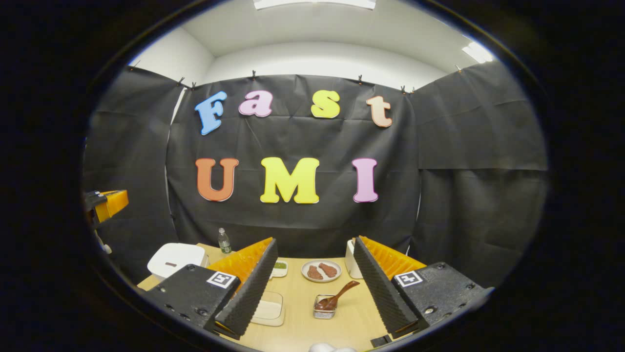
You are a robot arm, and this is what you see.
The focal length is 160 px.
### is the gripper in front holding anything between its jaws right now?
no, it's open and empty

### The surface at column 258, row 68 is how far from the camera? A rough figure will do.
Roughly 96 cm.

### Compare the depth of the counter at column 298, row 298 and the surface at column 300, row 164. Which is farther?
The surface at column 300, row 164 sits farther back.

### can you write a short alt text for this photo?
fisheye view of an open gripper over a table with dishes, in front of a black backdrop with colorful letters.

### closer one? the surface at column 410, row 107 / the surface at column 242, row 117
The surface at column 242, row 117 is closer to the camera.

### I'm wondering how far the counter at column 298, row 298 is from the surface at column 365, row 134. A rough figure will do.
Just about 114 cm.

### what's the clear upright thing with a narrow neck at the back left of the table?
a plastic bottle

